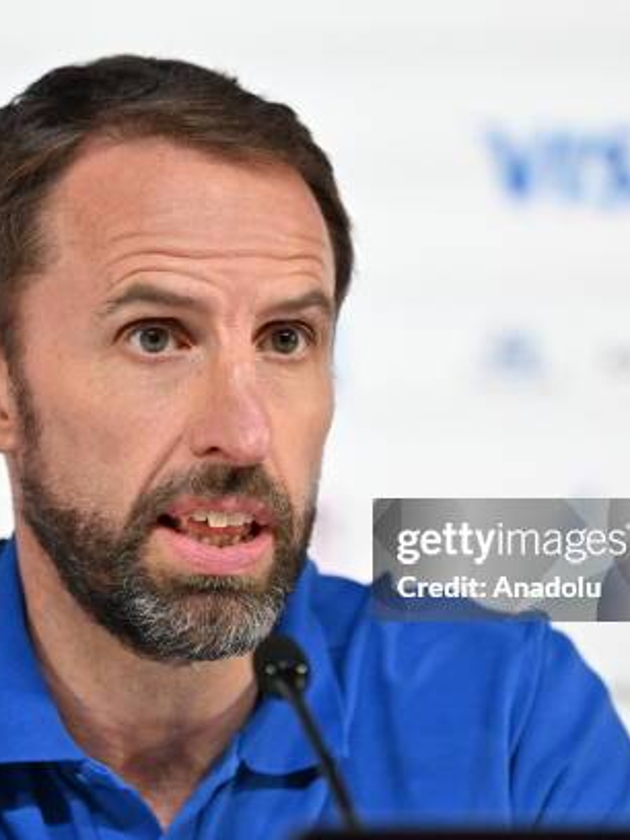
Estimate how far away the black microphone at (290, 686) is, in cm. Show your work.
Opposite edges: (280, 632), (343, 826)
Actual size across the view: about 7.7 cm
Apparent size = sqrt((343 - 280)^2 + (826 - 632)^2) = 204 px
Focal length: about 13990 px
Distance = focal length * actual size / apparent size = 13990 * 7.7 / 204 = 528.1 cm
